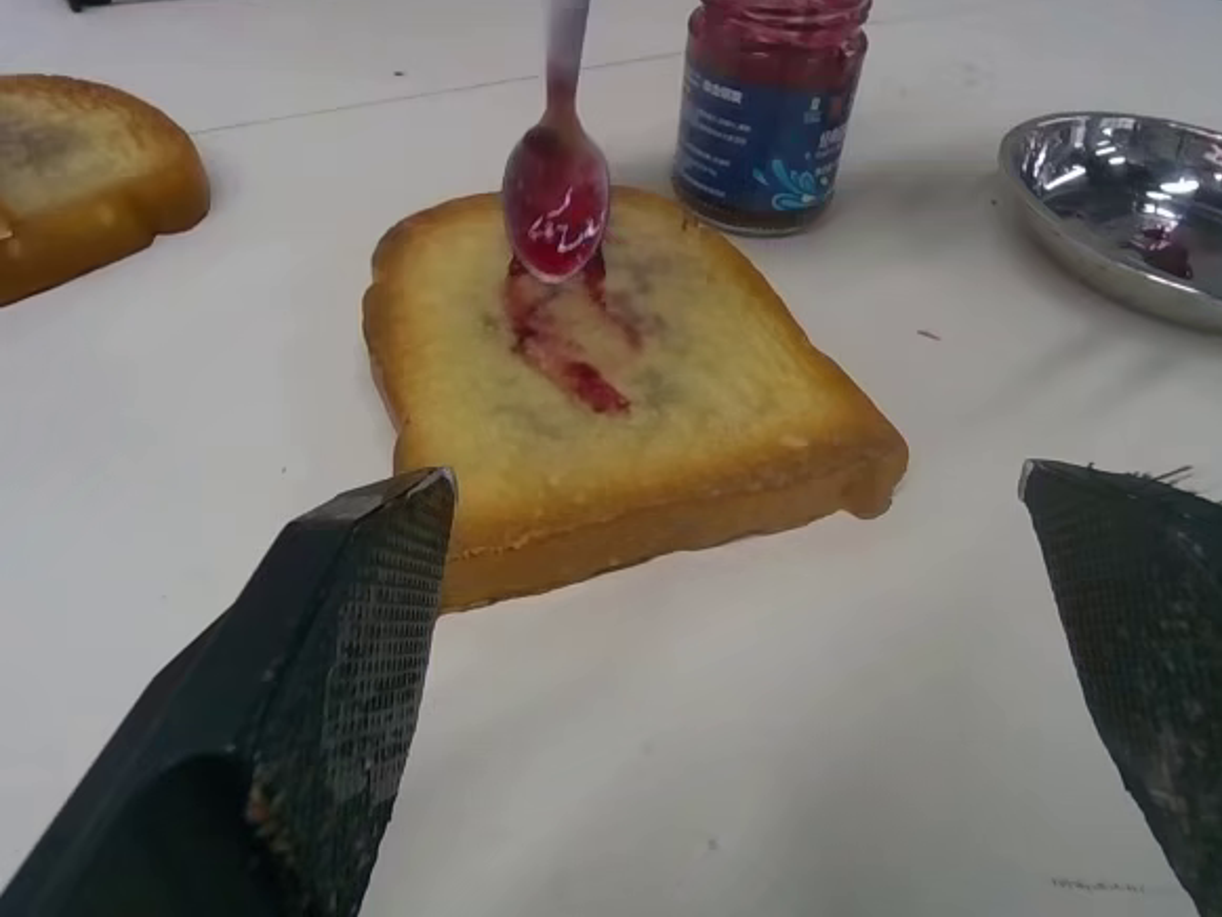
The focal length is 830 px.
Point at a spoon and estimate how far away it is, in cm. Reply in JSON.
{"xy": [554, 190], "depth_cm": 20.5}
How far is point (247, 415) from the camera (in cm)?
19.9
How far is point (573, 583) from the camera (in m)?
0.17
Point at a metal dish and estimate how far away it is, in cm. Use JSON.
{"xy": [1204, 228], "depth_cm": 31.7}
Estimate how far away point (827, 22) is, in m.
0.25
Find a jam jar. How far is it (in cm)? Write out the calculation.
Position in the image: (779, 43)
Edges: (686, 71), (850, 109)
Apparent span = √((850 - 686)² + (109 - 71)²) = 168 px
Physical span ≈ 5.4 cm
Depth = focal length · physical span / apparent span = 830 · 5.4 / 168 = 26.7 cm
